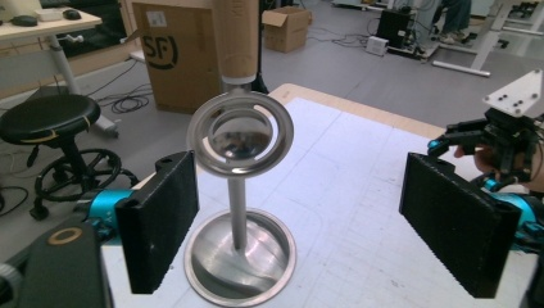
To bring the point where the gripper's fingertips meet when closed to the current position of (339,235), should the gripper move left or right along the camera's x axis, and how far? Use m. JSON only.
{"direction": "right", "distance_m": 0.087}

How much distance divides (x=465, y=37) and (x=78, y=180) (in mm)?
4309

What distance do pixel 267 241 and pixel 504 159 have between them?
34.8cm

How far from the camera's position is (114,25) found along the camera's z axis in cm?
238.1

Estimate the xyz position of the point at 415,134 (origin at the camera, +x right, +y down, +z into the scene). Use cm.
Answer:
(32.3, -4.5, 62.7)

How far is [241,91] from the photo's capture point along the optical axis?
17.4cm

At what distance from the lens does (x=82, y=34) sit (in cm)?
218.3

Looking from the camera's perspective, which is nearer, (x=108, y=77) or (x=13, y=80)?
(x=13, y=80)

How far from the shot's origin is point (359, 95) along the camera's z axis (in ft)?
7.244

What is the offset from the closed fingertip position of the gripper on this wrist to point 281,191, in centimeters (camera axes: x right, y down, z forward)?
(0.6, 5.5, 35.2)

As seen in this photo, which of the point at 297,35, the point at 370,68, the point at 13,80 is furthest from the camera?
the point at 297,35

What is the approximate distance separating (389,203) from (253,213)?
0.225 meters

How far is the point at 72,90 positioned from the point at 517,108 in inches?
76.52

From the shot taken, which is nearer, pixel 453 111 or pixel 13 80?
pixel 13 80

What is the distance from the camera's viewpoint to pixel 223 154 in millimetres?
193

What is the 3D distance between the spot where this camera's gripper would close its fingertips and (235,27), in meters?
0.082

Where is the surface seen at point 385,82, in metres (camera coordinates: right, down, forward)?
(0.992, -0.626, 2.431)

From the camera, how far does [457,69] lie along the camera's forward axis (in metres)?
2.753

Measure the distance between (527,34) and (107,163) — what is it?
484.5 centimetres

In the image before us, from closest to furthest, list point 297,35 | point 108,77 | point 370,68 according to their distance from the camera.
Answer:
point 108,77
point 370,68
point 297,35

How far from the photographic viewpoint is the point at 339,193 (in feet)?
1.545

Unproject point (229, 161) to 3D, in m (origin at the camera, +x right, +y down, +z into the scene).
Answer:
(-0.030, 0.005, 0.196)

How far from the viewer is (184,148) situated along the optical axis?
61.30 inches

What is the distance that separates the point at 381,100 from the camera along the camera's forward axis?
2147 millimetres

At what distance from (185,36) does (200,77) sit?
0.239 metres

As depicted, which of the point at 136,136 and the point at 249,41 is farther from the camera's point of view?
the point at 136,136

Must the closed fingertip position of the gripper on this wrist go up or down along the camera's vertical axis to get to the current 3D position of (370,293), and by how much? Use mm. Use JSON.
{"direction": "down", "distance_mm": 162}
